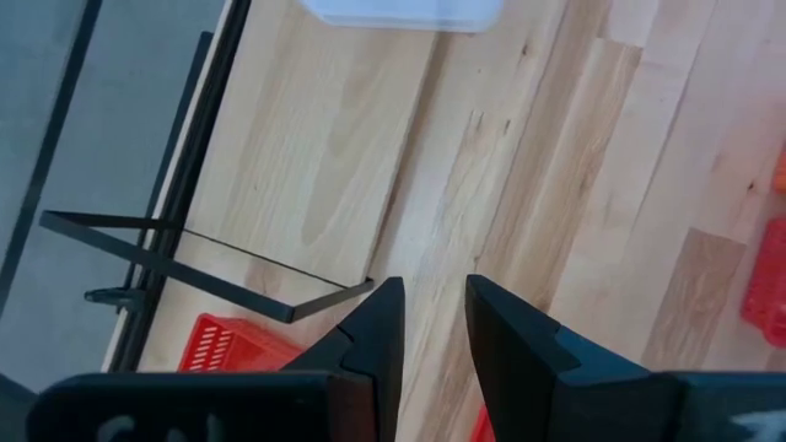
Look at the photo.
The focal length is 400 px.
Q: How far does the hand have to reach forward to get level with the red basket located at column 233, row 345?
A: 10.2 in
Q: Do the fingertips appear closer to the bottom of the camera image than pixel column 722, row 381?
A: no
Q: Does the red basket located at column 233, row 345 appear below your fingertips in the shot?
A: yes
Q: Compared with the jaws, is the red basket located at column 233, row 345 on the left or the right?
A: left
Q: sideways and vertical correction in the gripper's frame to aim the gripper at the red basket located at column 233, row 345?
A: left by 7.4 in; down by 8.4 in
